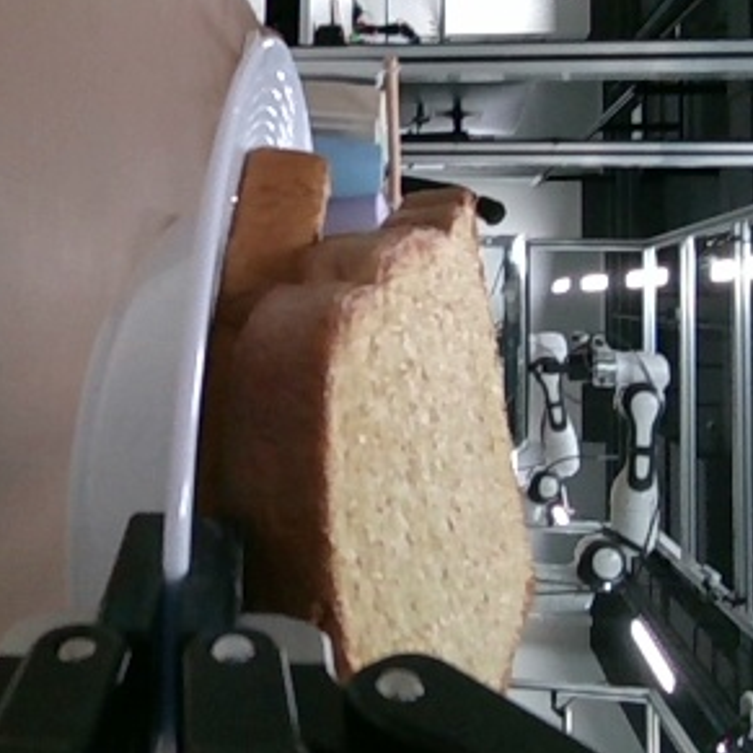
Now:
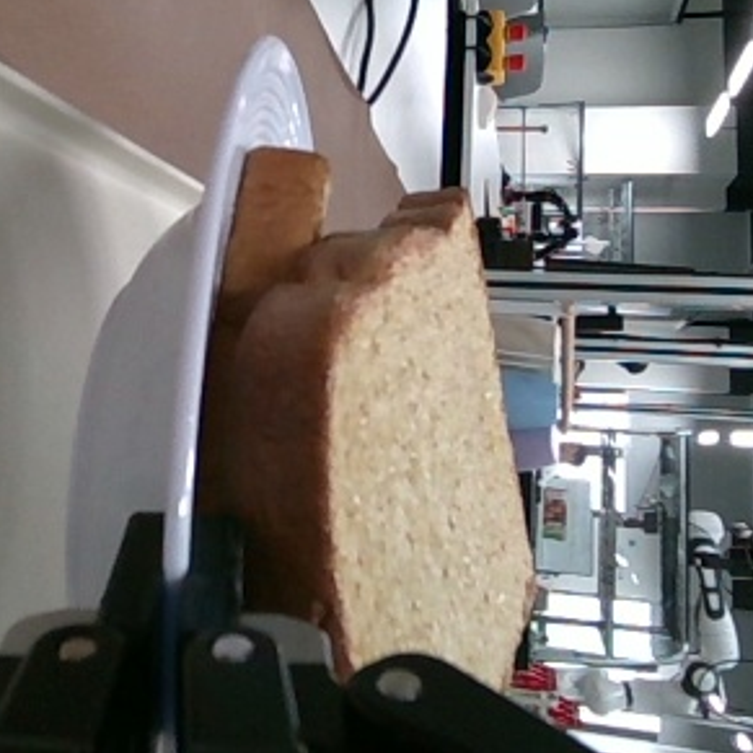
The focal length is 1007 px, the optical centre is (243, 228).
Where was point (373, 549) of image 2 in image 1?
moved
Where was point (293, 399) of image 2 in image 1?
moved
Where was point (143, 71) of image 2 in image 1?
out of view
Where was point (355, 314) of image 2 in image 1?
moved
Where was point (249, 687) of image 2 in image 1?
on the gripper
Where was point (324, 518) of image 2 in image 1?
moved
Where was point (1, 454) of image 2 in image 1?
out of view
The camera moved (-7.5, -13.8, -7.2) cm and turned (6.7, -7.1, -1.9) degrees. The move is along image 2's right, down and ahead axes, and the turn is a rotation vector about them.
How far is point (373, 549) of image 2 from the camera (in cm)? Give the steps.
In image 1: it moved, so can't triangulate
Depth ~ 15.6 cm
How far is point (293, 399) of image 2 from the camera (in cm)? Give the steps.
In image 1: it moved, so can't triangulate
Depth ~ 15.2 cm
